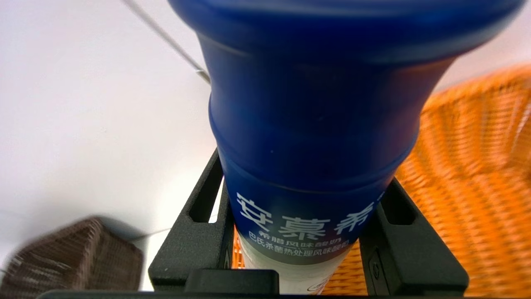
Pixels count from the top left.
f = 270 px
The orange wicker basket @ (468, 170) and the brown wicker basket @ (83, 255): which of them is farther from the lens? The brown wicker basket
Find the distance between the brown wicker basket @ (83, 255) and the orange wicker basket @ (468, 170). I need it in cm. Approximately 60.1 cm
